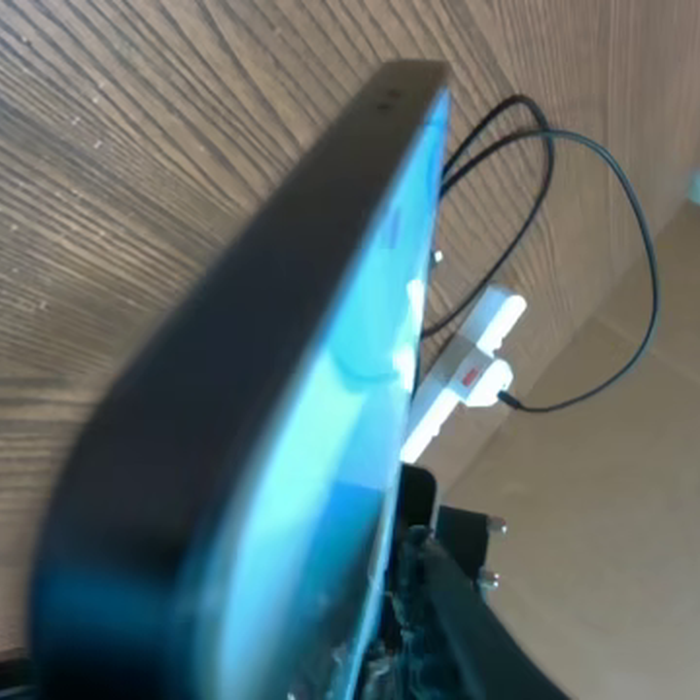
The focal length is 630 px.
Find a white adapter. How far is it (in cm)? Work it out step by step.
Position in the image: (469, 376)
Opposite edges: (435, 361), (495, 401)
Size in pixels = sqrt((495 - 435)^2 + (401 - 361)^2) = 72 px
Actual size ≈ 6.6 cm
Distance from the camera = focal length * actual size / size in pixels = 630 * 6.6 / 72 = 57.8 cm
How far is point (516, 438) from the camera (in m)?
0.952
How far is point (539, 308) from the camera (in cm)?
73.4
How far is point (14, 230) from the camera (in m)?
0.231
